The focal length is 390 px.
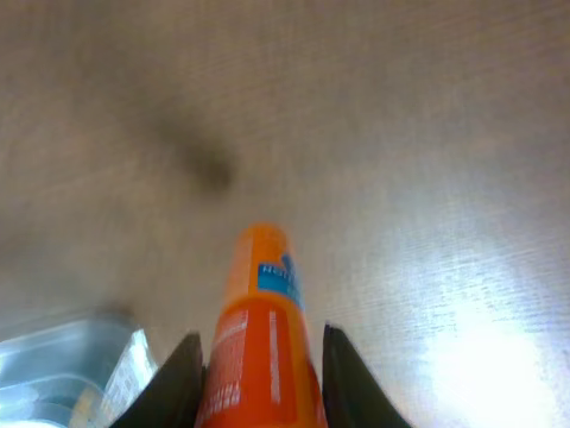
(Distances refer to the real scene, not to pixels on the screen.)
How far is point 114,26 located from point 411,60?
0.151 m

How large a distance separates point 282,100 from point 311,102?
0.051 feet

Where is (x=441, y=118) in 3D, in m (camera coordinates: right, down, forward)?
(0.081, -0.050, 0.209)

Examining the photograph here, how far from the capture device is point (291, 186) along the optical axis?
0.216m

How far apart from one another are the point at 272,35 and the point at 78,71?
0.103 meters

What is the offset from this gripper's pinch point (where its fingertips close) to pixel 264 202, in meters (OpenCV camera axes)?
(-0.002, -0.041, 0.124)

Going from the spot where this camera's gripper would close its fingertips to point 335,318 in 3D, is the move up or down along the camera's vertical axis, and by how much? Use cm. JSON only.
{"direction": "down", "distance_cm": 3.0}

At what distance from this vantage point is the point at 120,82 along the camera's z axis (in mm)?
195

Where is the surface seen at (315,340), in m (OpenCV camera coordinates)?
(0.018, 0.080, 0.246)

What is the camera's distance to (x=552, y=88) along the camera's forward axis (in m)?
0.208

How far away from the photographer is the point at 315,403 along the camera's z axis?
62 mm

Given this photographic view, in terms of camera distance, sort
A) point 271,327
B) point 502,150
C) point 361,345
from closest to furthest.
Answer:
point 271,327, point 502,150, point 361,345

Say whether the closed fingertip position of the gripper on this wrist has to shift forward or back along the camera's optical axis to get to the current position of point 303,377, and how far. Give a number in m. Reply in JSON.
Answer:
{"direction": "back", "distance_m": 0.022}

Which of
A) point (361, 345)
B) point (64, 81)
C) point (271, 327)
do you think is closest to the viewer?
point (271, 327)

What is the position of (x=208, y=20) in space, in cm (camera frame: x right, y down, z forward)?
(-3.9, -9.7, 18.9)

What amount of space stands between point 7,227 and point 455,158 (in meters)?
0.260

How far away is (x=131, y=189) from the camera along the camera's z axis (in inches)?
8.36

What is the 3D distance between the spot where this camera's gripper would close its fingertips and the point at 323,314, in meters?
0.153

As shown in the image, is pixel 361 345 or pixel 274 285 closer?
pixel 274 285

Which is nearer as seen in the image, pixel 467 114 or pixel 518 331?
pixel 467 114

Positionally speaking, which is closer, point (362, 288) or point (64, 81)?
point (64, 81)

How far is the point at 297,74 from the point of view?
199 millimetres

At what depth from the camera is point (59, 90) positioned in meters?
0.195

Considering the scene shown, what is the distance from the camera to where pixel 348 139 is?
0.210m

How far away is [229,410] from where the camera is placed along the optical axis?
6.1cm

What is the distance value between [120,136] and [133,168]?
0.019 meters
